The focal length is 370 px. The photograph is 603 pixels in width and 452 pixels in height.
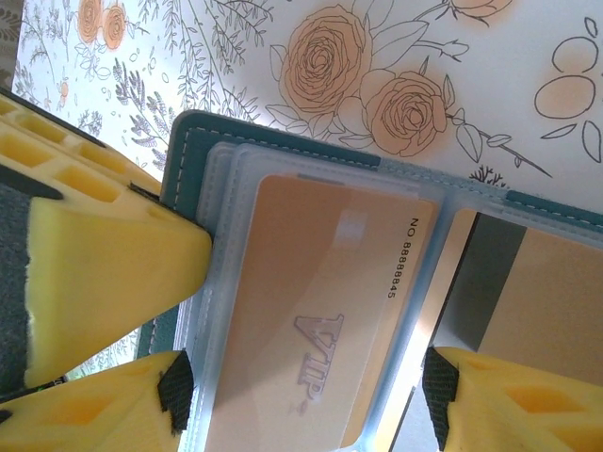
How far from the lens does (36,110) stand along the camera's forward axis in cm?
8.6

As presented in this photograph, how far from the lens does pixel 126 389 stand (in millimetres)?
70

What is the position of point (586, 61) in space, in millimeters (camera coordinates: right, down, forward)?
(70, -41, 90)

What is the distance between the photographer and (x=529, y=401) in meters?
0.072

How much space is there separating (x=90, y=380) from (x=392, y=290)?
75mm

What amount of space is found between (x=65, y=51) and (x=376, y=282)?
1.044ft

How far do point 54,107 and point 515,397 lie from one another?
368 millimetres

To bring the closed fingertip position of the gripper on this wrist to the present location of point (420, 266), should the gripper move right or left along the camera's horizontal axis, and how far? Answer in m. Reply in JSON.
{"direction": "right", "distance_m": 0.032}

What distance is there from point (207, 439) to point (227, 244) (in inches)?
2.17

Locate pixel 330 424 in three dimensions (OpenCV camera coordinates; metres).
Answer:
(0.008, 0.060, 0.110)

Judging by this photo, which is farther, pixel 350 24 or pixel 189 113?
pixel 350 24

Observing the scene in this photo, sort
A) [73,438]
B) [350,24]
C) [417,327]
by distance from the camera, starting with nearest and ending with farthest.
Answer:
[73,438] < [417,327] < [350,24]

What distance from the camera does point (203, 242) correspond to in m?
0.081

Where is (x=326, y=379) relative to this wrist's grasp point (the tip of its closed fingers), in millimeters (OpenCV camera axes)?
(5, 8, 11)

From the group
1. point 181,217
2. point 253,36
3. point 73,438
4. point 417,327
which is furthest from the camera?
point 253,36

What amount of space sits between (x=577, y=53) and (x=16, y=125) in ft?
0.426

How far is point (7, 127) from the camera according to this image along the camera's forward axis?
6.8 cm

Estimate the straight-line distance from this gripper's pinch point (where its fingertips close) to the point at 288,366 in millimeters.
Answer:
7

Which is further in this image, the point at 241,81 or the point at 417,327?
the point at 241,81

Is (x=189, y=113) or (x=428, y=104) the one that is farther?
(x=428, y=104)

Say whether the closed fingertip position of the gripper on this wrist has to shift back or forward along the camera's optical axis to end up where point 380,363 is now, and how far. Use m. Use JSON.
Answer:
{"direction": "forward", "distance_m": 0.017}

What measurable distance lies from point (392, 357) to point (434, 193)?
5.1 cm

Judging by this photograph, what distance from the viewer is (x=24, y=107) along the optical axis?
0.272 feet

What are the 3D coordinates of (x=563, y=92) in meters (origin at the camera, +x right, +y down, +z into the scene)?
(0.066, -0.034, 0.093)

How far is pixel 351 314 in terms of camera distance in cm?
9.9

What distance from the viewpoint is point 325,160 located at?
89 millimetres

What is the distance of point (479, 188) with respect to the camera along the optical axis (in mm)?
104
